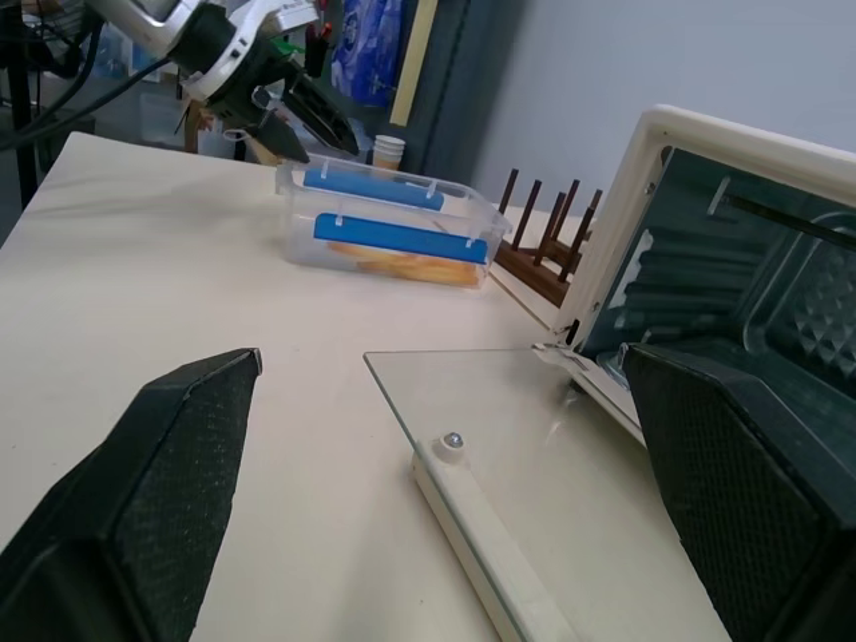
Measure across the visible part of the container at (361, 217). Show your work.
Physical size ≈ 18.4 cm
Endpoints: (285, 205), (498, 241)
Apparent size = sqrt((498 - 285)^2 + (241 - 205)^2) = 216 px
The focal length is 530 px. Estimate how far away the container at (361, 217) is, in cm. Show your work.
Distance from the camera = focal length * physical size / apparent size = 530 * 18.4 / 216 = 45.1 cm
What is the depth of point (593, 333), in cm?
34.3
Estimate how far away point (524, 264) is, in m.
0.535
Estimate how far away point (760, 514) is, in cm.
6.4
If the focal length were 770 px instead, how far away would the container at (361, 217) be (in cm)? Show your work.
Distance from the camera = focal length * physical size / apparent size = 770 * 18.4 / 216 = 65.6 cm
